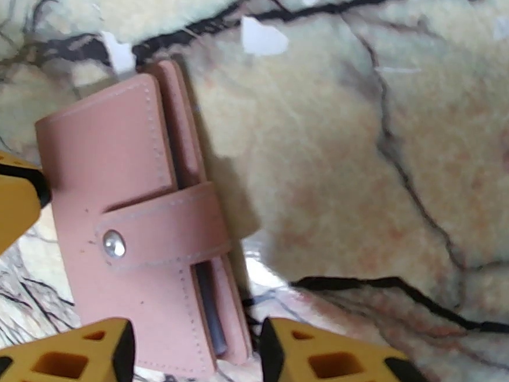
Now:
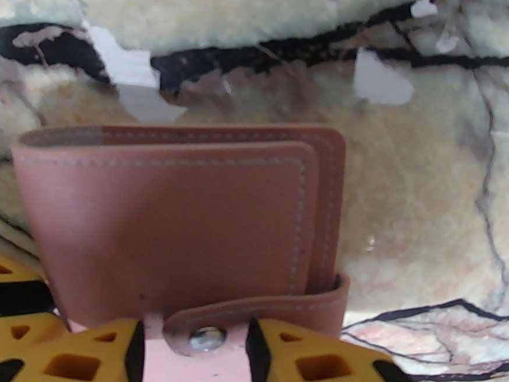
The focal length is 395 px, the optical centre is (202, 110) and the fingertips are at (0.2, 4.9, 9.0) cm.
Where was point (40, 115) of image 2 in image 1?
[78, 94]
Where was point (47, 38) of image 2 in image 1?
[85, 43]
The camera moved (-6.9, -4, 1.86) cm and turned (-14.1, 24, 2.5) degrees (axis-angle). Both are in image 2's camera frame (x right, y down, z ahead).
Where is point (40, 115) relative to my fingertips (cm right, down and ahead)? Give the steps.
Match in image 1: (78, 94)
Lens distortion: small
Without the rotation = (78, 94) rotated by (14.1, -24, -2.5) degrees = (-164, -15)
Shift in x = -164 − 40 = -204 px
Pixels from centre = -164 − 202 = -366 px
Depth = (focal length × move right − pixels from centre × move ahead) ÷ shift = (395 × (-6.9) − (-366) × 1.86) ÷ (-204) = (-2725.5 − (-680.76)) ÷ (-204) = -2044.74 ÷ (-204) = 10.0 cm
Right of the camera ≈ -4.4 cm
Down from the camera ≈ 0.1 cm
From the fingertips = (right, down, depth) − fingertips = (-4.4, 0.1, 10.0) − (0.2, 4.9, 9.0) = (-4.6, -4.8, 1.0) cm
Between the fingers? no
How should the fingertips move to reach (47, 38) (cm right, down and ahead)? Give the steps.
Match in image 1: (85, 43)
Lens distortion: small
Without the rotation = (85, 43) rotated by (14.1, -24, -2.5) degrees = (-167, -89)
Shift in x = -167 − 47 = -214 px
Pixels from centre = -167 − 202 = -369 px
Depth = (focal length × move right − pixels from centre × move ahead) ÷ shift = (395 × (-6.9) − (-369) × 1.86) ÷ (-214) = (-2725.5 − (-686.34)) ÷ (-214) = -2039.16 ÷ (-214) = 9.5 cm
Right of the camera ≈ -4.0 cm
Down from the camera ≈ -1.9 cm
From the fingertips = (right, down, depth) − fingertips = (-4.0, -1.9, 9.5) − (0.2, 4.9, 9.0) = (-4.2, -6.8, 0.5) cm
Between the fingers? no
